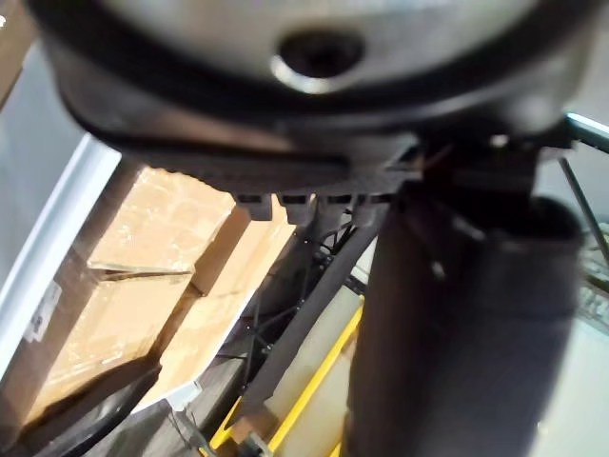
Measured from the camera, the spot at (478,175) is 5.1 cm away.
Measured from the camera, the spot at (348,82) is 4.5 cm away.
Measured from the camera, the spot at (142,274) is 37.7 cm away.
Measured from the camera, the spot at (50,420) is 38.4 cm away.
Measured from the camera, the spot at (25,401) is 35.9 cm away.
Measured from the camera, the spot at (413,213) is 5.4 cm away.
